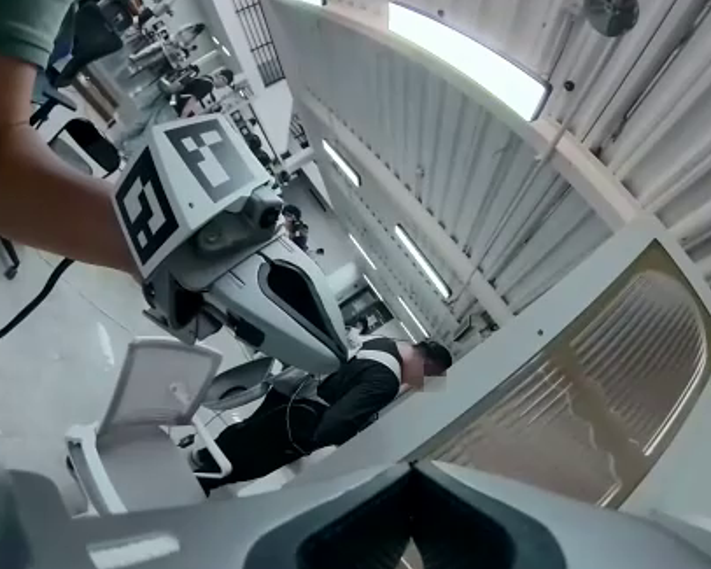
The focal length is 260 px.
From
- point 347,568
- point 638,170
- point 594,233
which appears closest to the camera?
point 347,568

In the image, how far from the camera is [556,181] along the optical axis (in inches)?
54.33

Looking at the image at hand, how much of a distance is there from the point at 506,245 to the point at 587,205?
3.363 ft

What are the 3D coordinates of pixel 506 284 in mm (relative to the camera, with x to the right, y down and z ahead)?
(1647, -46, 2623)

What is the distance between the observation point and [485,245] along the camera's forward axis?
2587 millimetres

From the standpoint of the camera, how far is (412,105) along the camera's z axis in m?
2.322

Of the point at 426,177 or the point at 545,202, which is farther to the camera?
the point at 426,177

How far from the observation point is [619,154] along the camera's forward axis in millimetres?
887

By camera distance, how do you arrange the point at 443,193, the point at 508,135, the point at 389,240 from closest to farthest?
the point at 508,135
the point at 443,193
the point at 389,240

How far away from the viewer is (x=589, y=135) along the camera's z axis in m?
0.998

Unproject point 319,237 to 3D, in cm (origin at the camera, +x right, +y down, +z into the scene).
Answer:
(-61.8, -80.9, 469.9)

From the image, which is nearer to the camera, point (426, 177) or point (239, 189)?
point (239, 189)

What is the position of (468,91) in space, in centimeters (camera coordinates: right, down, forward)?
(61.0, -120.9, 139.3)

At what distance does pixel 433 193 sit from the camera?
2983 millimetres

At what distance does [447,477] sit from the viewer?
7.8 centimetres

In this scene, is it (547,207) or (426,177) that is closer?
(547,207)

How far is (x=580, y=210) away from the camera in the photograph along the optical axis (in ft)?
4.302

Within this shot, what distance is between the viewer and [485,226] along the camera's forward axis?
2.415 metres

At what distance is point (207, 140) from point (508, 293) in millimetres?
3105

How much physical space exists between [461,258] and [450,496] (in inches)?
130.82

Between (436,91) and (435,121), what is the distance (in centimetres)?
28.9

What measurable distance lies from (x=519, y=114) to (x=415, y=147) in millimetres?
1815

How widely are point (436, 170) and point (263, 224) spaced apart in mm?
2823
